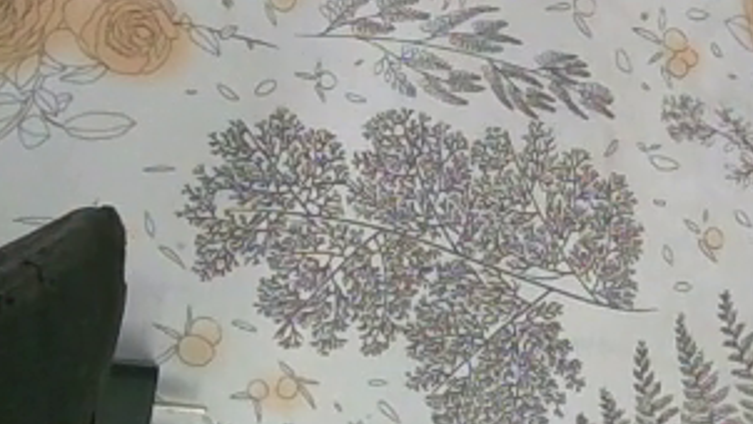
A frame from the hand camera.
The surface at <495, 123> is 0.000 m above the table.
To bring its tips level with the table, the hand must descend 0.196 m.
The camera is 0.340 m above the table.
